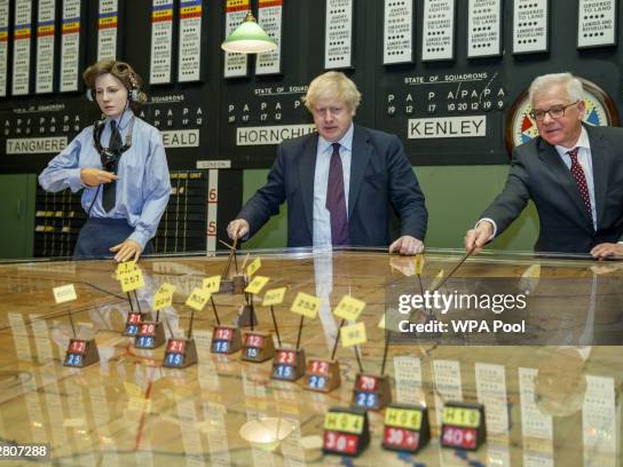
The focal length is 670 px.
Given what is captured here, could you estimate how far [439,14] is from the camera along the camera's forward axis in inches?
126

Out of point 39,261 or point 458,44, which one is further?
point 458,44

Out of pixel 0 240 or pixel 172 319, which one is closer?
pixel 172 319

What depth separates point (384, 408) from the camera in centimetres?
72

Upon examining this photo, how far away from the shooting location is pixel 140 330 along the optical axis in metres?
1.06

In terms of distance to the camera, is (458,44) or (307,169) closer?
(307,169)

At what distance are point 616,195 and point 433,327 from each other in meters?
1.36

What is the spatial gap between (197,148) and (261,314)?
272 centimetres

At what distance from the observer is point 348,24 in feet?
11.2

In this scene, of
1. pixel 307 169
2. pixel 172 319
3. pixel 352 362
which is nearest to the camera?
pixel 352 362

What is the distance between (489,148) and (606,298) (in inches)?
72.3

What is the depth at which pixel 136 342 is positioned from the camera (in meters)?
1.04

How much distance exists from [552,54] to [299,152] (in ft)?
4.23

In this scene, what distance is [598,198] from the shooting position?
217 cm

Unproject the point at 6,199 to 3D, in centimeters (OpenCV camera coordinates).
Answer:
(-200, -22, 441)

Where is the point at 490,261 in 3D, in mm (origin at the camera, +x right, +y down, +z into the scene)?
(541, 85, 2006)

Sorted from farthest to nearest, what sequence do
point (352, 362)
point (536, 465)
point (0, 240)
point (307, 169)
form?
1. point (0, 240)
2. point (307, 169)
3. point (352, 362)
4. point (536, 465)

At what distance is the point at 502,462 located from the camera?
23.1 inches

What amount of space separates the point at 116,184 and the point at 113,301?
934 mm

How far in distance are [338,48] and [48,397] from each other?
9.54 ft

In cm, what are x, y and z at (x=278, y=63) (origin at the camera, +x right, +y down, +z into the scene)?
(-17, -91, 357)

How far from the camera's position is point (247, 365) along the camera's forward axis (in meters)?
0.93

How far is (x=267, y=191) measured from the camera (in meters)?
2.67
